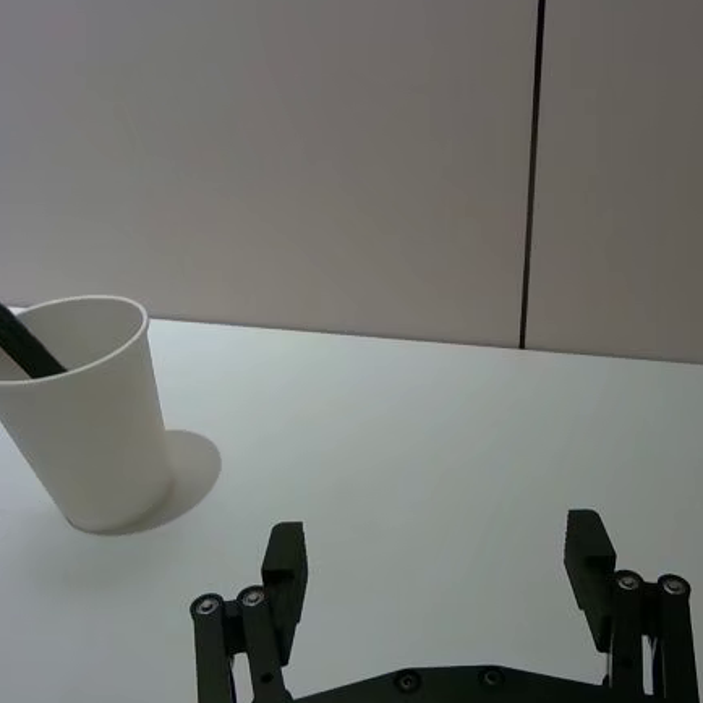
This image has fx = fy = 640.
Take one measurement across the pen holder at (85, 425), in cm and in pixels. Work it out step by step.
True size ≈ 13.1 cm
Opposite edges: (29, 308), (165, 497)
Size in pixels = sqrt((165 - 29)^2 + (497 - 308)^2) = 233 px
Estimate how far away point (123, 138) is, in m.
0.48
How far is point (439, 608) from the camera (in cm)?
31.9
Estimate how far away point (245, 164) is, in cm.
47.4
